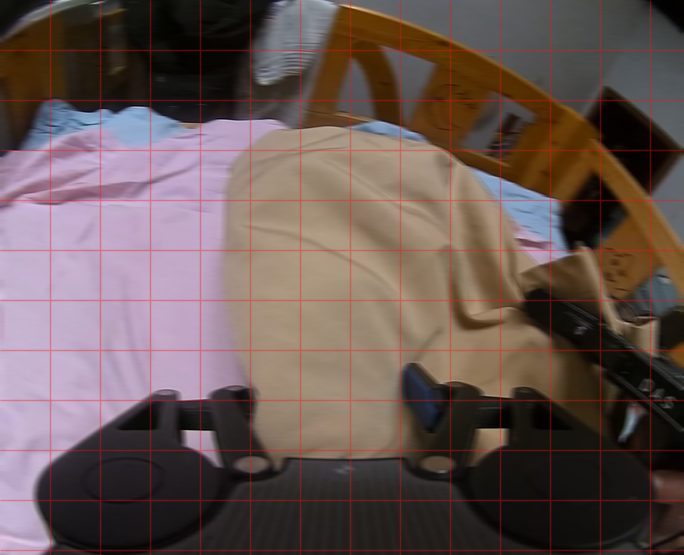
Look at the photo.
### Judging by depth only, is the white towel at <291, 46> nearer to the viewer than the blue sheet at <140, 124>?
No.

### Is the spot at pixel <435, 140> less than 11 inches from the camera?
No.

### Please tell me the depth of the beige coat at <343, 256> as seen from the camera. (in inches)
Approximately 5.3 inches.

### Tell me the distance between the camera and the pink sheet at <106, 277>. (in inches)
Approximately 8.0 inches.

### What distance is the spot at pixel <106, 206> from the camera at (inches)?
Approximately 9.0 inches.

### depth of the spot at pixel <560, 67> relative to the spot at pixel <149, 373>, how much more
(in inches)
Approximately 48.8 inches.

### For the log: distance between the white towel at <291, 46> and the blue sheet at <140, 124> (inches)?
Approximately 18.8 inches.

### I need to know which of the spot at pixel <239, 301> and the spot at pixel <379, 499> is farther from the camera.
The spot at pixel <239, 301>.

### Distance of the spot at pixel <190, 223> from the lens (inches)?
Approximately 10.5 inches.

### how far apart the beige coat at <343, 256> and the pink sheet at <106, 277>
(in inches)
Approximately 8.0 inches.

